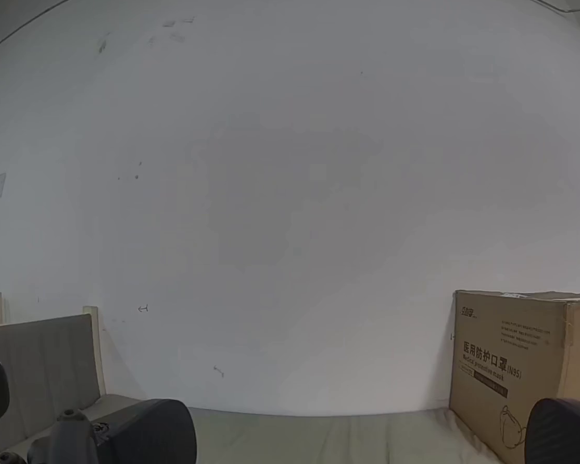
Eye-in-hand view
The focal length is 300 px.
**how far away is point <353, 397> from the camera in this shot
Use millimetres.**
~982 mm.

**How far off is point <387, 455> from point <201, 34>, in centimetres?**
~194.5 cm.

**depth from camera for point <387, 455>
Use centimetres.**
~65.6 cm.

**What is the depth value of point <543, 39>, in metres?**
~1.080 m.

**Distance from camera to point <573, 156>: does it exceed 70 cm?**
Yes.

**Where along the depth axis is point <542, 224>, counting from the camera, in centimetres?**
~98.9 cm.

